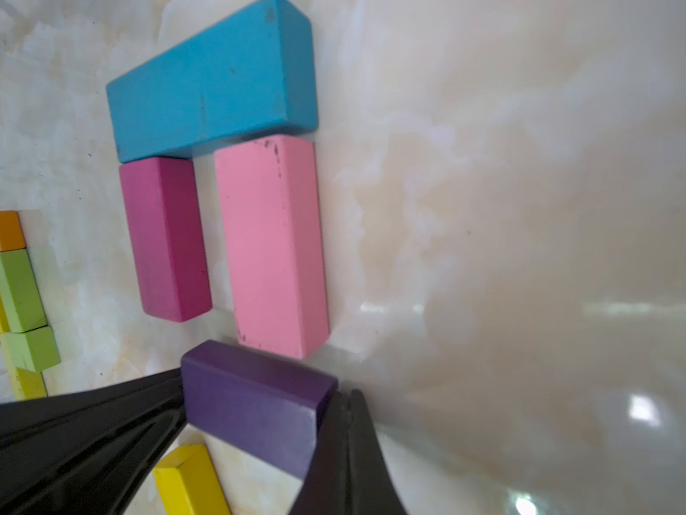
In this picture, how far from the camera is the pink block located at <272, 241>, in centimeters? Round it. 8 cm
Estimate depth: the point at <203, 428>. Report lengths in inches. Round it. 4 in
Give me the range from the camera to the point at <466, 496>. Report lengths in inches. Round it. 3 in
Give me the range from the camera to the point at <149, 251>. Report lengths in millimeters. 117 mm
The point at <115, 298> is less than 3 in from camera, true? no
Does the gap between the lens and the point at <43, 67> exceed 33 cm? no
